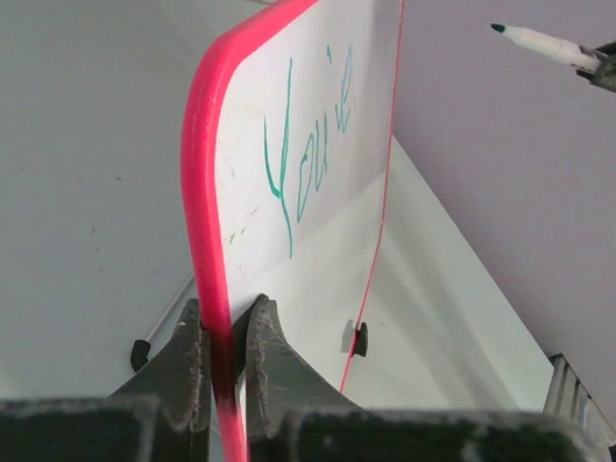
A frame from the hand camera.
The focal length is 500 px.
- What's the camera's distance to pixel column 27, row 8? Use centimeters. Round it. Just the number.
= 40
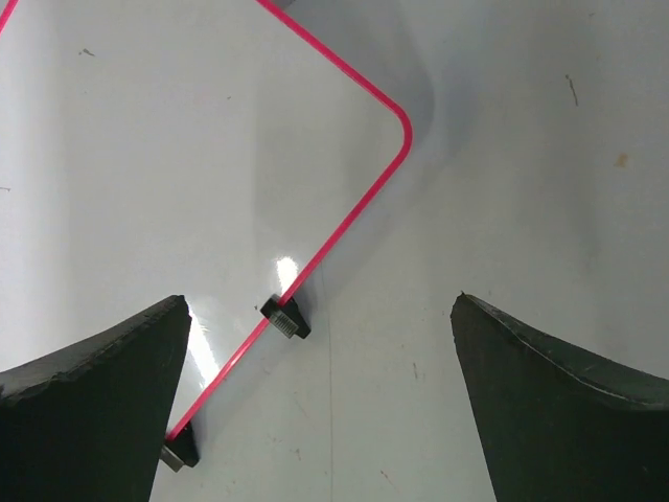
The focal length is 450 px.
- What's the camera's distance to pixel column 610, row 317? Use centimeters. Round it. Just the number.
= 21
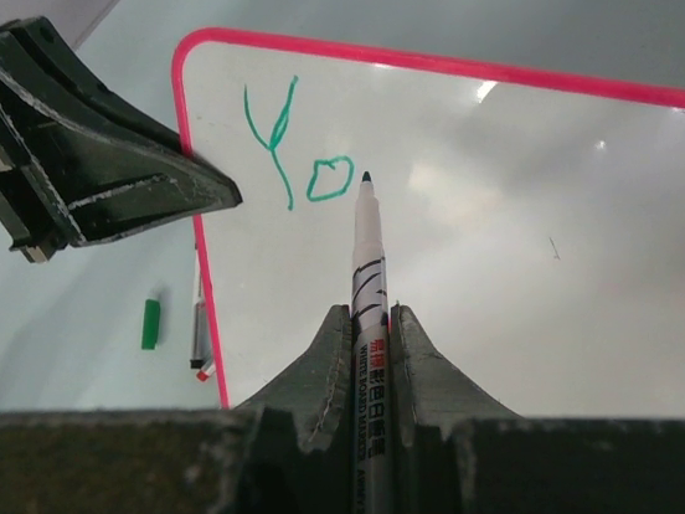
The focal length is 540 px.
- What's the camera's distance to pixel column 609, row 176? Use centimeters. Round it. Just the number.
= 20
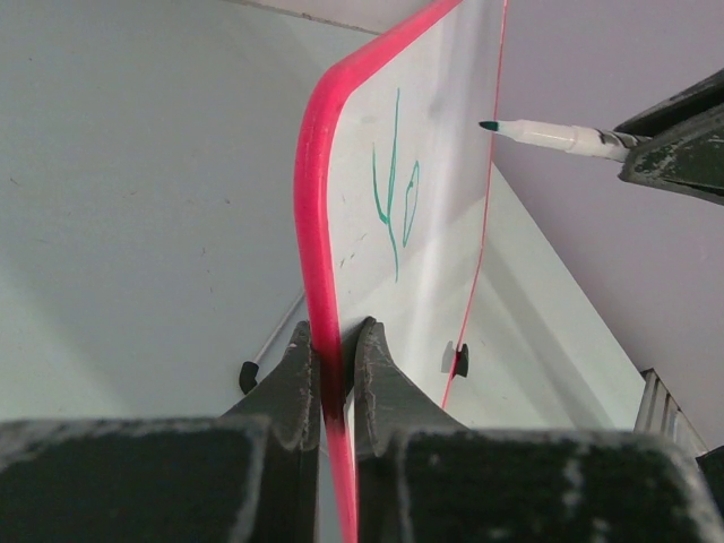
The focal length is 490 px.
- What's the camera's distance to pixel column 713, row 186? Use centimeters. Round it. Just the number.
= 19
